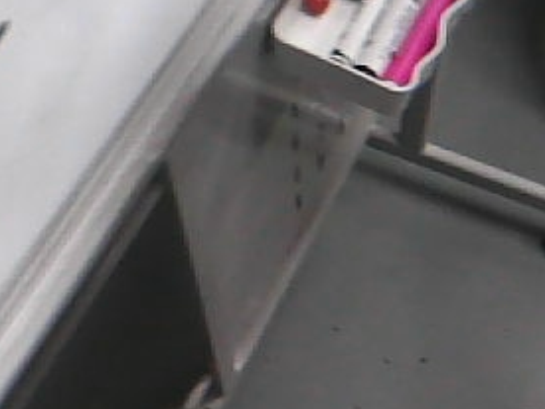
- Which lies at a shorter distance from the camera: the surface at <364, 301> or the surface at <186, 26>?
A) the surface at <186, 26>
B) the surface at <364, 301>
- A) the surface at <186, 26>
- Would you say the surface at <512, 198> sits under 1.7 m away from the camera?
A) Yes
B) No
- A) Yes
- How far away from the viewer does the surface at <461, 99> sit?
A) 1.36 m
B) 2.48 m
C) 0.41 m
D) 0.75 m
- A) 1.36 m
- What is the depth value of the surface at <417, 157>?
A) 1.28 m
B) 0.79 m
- A) 1.28 m
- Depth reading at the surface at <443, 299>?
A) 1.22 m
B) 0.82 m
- A) 1.22 m
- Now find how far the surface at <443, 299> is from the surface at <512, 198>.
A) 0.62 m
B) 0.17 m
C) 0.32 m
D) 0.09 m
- B) 0.17 m
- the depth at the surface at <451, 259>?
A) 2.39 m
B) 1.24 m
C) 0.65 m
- B) 1.24 m
